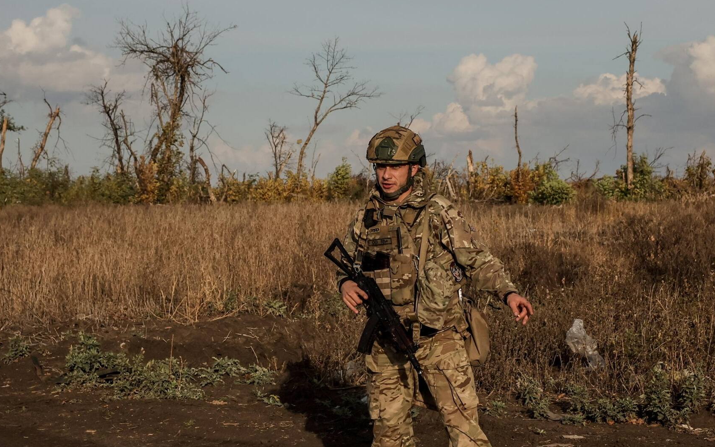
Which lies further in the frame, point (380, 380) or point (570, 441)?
point (570, 441)

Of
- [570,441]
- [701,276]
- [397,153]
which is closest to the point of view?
[397,153]

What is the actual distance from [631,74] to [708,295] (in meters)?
18.9

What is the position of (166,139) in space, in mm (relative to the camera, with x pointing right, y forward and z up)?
(-6124, 28705, 2674)

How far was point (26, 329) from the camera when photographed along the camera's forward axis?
9490 mm

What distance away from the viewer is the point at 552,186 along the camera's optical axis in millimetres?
22486

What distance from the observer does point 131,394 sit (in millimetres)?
7375

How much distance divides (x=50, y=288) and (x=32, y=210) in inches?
487

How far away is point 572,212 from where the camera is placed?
16472 millimetres

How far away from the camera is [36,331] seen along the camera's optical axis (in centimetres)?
946

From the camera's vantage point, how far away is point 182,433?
251 inches

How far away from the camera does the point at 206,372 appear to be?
7837 millimetres

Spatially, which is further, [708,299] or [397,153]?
[708,299]

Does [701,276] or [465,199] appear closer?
[701,276]

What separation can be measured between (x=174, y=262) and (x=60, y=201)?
1672 centimetres

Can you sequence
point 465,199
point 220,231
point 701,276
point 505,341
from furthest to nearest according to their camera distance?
1. point 465,199
2. point 220,231
3. point 701,276
4. point 505,341

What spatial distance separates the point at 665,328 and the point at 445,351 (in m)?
3.89

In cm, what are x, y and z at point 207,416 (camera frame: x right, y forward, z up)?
(-113, 677, -144)

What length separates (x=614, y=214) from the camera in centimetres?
1625

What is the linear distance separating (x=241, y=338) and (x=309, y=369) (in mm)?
1273

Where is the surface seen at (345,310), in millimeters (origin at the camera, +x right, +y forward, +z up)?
(-119, 9183, -879)

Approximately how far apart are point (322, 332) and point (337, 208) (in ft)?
29.4

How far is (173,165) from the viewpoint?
27.4 meters
